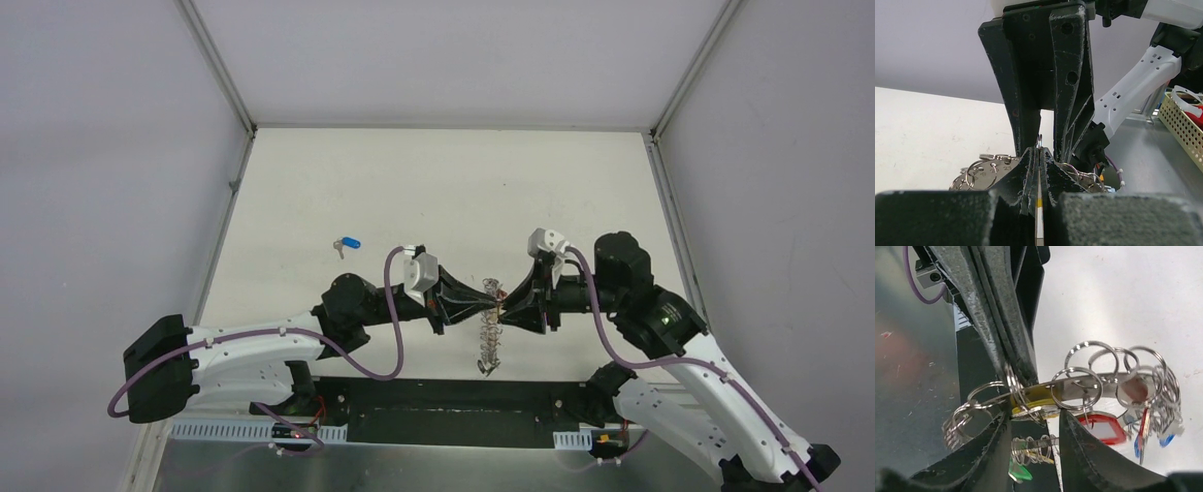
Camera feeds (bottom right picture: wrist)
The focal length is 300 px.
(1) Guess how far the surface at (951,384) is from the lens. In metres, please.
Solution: roughly 0.480 m
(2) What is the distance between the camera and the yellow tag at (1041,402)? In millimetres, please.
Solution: roughly 130 mm
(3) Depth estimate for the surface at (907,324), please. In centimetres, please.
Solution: roughly 57.0 cm
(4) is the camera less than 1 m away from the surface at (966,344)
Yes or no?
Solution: yes
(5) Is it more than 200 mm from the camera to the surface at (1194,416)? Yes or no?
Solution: yes
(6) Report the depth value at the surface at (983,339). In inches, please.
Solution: roughly 4.7 in
